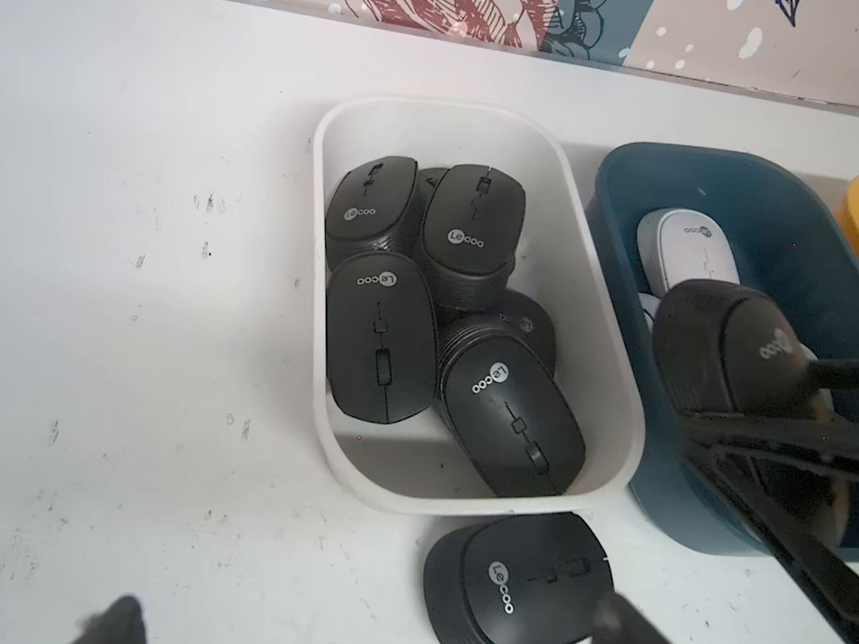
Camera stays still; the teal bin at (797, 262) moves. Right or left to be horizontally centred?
Left
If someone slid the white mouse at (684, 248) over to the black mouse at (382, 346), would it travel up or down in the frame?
Down
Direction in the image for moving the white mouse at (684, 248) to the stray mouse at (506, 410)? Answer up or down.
Down
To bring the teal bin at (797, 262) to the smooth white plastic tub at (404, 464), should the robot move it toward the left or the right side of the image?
Left
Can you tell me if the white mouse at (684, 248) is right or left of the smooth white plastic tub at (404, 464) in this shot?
Right
